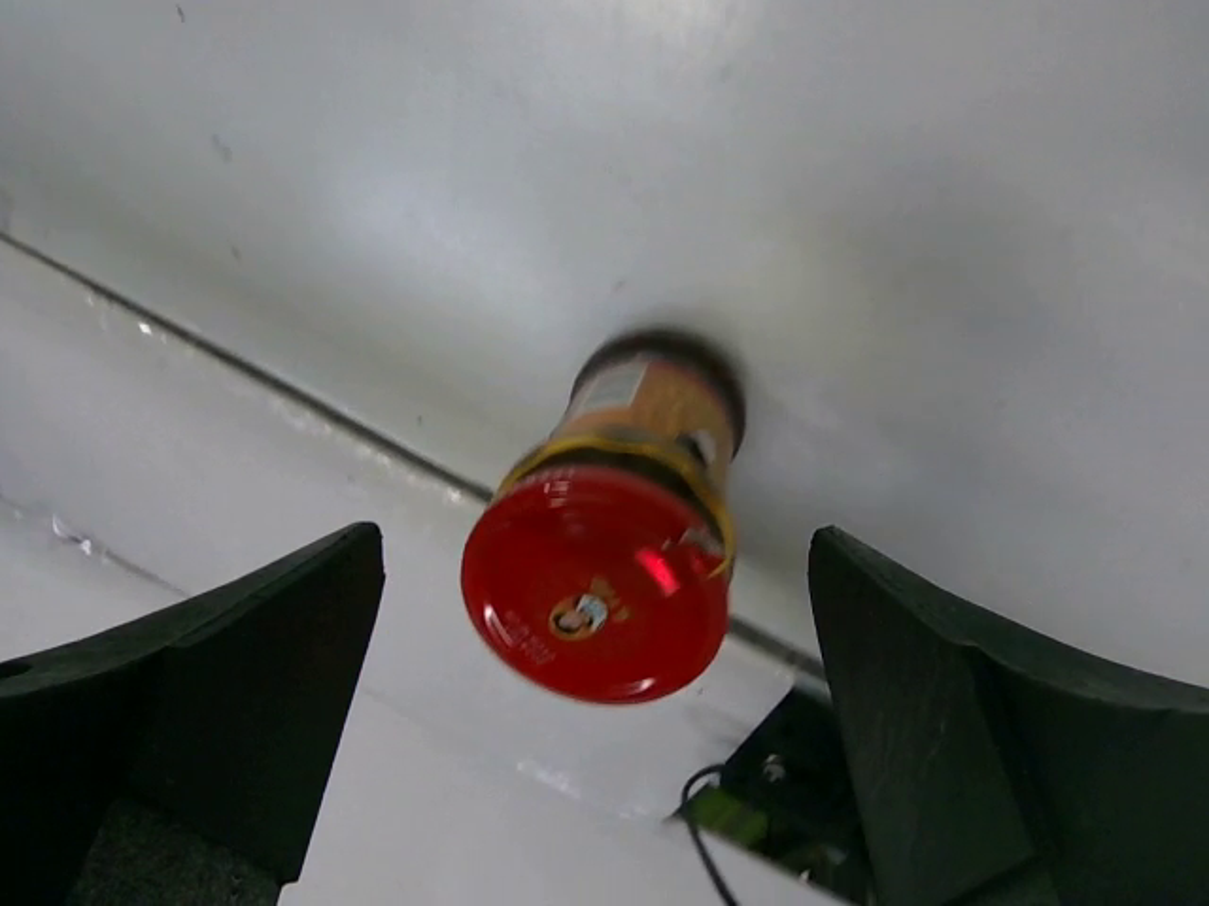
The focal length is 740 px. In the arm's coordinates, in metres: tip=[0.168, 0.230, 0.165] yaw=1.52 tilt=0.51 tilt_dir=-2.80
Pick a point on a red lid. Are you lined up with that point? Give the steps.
Red lid: pixel (590, 589)
Going straight down, the gripper lands at: (616, 495)
Error right in the image ≈ -0.005 m
Error up in the image ≈ -0.021 m
Image right, in the arm's axes = (cos(yaw), sin(yaw)) = (cos(1.52), sin(1.52)) = (0.051, 0.999)
Image up, in the arm's axes = (-sin(yaw), cos(yaw)) = (-0.999, 0.051)
Move = error right × image right + error up × image up = -0.005 × (0.051, 0.999) + (-0.021) × (-0.999, 0.051) = (0.021, -0.006) m
Goal = tip + move = (0.168, 0.230) + (0.021, -0.006) = (0.189, 0.224) m
Length of the move = √(0.021² + (-0.006)²) = 0.022 m
Lined up (within 0.02 m)? 0.022 ≥ 0.02, so no
